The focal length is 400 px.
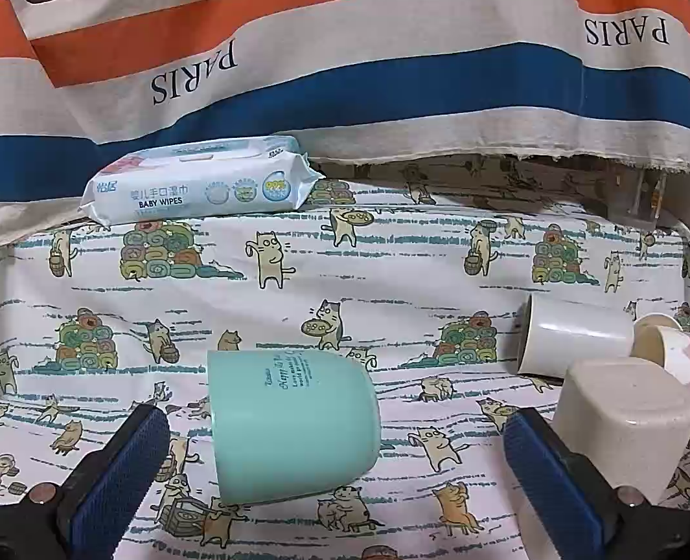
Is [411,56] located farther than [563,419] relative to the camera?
Yes

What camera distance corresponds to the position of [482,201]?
0.450m

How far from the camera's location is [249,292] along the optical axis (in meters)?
0.344

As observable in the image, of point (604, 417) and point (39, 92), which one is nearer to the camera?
point (604, 417)

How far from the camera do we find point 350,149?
0.406 meters

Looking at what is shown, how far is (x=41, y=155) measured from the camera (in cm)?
29.4

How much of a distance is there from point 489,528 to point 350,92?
0.384 m

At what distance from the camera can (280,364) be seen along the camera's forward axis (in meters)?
0.205

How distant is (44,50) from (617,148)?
0.644 metres

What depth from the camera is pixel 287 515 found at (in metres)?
0.201

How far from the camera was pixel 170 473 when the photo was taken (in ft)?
0.728

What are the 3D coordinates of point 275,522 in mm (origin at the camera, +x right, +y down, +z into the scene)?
(-39, 138, 194)

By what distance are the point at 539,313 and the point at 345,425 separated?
0.230 m

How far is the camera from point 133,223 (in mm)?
317

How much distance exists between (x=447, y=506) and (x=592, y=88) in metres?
0.461

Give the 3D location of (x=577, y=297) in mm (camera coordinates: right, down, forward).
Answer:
(266, 18, 401)

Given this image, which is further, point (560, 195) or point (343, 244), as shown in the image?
point (560, 195)
